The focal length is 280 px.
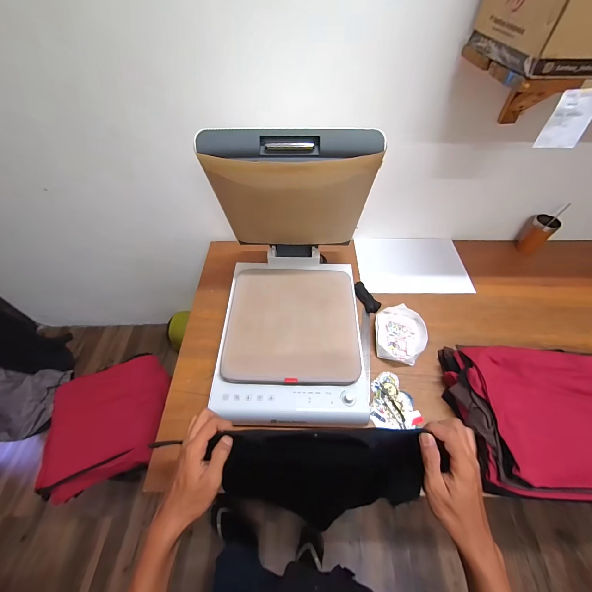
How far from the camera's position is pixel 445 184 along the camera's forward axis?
1.235 m

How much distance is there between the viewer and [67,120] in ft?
4.532

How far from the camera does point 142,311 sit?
1968 mm

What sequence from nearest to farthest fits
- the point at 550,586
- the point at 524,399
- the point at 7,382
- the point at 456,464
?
the point at 456,464, the point at 524,399, the point at 550,586, the point at 7,382

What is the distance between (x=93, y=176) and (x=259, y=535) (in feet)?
6.664

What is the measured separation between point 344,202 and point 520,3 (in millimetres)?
478

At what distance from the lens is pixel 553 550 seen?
4.007 feet

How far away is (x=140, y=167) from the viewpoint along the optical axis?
167.1cm

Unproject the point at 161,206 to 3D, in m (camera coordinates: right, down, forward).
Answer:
(-0.856, -0.565, 1.789)

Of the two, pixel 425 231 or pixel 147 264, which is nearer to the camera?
pixel 425 231

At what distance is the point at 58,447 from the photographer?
973mm

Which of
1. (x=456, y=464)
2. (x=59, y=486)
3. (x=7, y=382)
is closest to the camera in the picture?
(x=456, y=464)

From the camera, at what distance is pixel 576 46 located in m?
0.467

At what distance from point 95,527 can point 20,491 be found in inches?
16.61

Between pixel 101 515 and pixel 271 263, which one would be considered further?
pixel 101 515

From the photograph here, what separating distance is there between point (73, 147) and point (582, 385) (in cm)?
228.5

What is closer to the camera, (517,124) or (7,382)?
(517,124)

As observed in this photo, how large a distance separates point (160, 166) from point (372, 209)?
129.9 cm

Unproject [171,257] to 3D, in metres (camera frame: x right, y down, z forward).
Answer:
(-0.849, -0.260, 1.919)

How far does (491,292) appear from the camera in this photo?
99.4 cm

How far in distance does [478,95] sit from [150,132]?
5.292ft

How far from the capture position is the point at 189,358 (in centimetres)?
90.1

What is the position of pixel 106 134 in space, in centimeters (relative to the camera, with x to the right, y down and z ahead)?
(-101.1, -86.1, 150.0)
